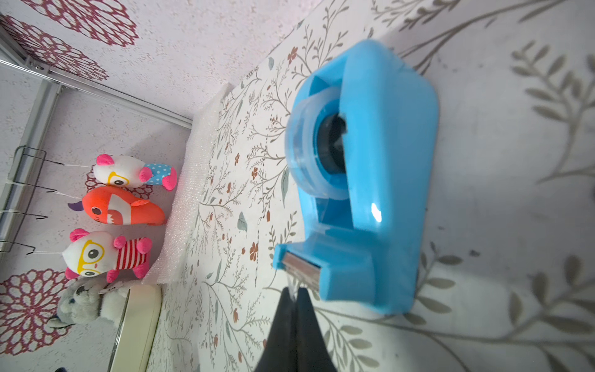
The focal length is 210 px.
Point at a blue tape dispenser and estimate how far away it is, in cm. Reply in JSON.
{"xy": [362, 124], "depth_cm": 7.1}
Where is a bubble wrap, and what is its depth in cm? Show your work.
Position in the image: (164, 273)
Endpoints: (160, 283), (221, 89)
Apparent size = √((221 − 160)² + (283 − 89)²) = 203 px
Physical size ≈ 46.3 cm
Distance = focal length × physical size ÷ apparent size = 210 × 46.3 ÷ 203 = 47.9 cm
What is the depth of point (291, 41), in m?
0.23
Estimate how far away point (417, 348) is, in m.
0.08
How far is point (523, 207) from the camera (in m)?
0.07
